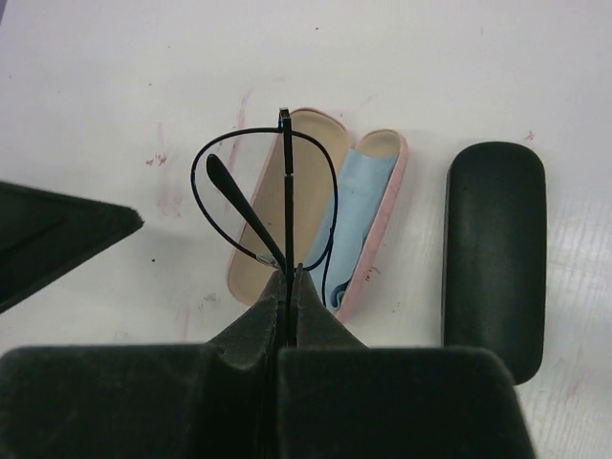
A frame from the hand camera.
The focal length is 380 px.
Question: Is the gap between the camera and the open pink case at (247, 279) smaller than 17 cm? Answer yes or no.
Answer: No.

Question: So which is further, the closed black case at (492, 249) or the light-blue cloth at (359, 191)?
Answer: The light-blue cloth.

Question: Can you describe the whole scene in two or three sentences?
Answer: A black gripper reaches over a scuffed white table, holding dark-rimmed glasses. Beneath them is an open pink case with a beige inside and a light-blue cloth in it. A dark, rounded case lies to the right, and part of a black pointed shape enters from the left.

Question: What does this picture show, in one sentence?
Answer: A black gripper holds a pair of dark-framed glasses above a white table with an open case and a dark case on it.

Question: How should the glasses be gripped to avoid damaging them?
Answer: Gently by the frame, not the lenses

